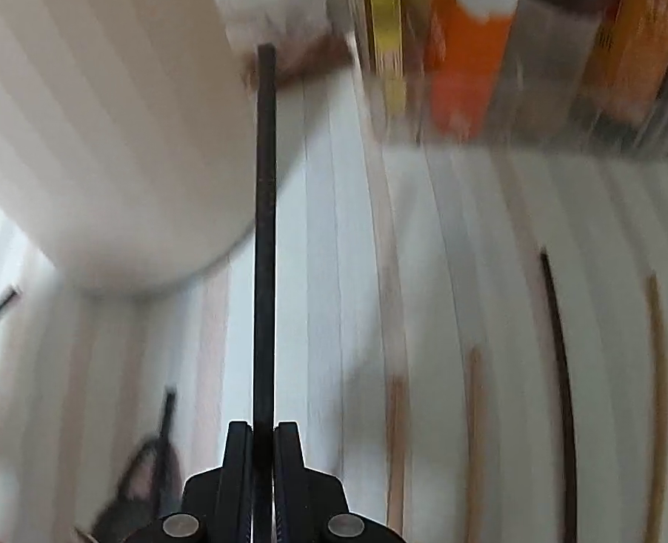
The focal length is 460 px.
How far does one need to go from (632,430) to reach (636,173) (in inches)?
7.48

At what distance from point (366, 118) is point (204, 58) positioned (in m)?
0.161

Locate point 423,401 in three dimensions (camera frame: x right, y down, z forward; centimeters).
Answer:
(4.6, 6.4, 22.3)

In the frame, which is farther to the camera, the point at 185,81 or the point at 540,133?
the point at 540,133

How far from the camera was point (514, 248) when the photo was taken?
0.860 feet

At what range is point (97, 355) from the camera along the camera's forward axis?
0.244 m

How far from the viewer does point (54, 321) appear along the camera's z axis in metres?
0.257

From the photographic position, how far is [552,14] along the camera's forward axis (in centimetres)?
21.6

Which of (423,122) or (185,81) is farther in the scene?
(423,122)

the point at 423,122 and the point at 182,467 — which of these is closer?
the point at 182,467

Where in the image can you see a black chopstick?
(266, 259)

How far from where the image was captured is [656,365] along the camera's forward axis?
0.221 meters

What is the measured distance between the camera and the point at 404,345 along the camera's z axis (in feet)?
0.778

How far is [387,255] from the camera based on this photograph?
10.37 inches

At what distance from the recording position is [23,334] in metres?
0.254

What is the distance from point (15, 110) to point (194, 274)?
146mm

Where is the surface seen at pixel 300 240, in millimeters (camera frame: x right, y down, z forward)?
(-20, -18, 272)

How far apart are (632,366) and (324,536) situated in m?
0.232
